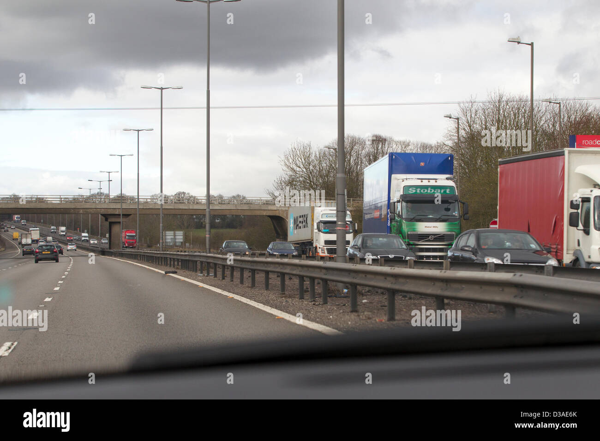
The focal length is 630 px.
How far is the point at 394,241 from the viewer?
19375 millimetres

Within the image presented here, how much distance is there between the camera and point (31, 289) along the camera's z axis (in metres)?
17.6

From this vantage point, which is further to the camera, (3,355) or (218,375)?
(3,355)

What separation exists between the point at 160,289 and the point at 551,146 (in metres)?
34.4

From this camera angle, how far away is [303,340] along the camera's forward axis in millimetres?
2172

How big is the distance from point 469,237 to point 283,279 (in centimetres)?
483

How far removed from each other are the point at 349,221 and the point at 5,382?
3393 centimetres

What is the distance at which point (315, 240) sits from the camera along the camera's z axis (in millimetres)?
39906

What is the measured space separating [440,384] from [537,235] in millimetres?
16560

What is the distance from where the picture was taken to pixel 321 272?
11.5m

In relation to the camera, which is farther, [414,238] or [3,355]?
[414,238]

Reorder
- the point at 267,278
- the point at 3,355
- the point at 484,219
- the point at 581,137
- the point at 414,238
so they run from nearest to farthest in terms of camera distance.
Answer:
the point at 3,355
the point at 267,278
the point at 414,238
the point at 581,137
the point at 484,219

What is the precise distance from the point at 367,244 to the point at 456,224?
6457 millimetres

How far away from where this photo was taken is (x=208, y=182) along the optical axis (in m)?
28.5

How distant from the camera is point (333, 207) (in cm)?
4056

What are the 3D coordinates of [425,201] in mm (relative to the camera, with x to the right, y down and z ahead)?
(4709, -720, 23859)

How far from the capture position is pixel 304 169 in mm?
65688

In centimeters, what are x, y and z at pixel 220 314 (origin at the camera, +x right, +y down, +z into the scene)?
(-133, 157, 1059)

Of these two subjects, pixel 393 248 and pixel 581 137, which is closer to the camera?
pixel 393 248

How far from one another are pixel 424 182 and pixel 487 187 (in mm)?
13699

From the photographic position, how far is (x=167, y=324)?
9445 millimetres

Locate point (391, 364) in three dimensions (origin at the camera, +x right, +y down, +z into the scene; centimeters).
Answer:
(30, 48, 210)

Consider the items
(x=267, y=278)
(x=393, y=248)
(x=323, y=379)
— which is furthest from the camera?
(x=393, y=248)
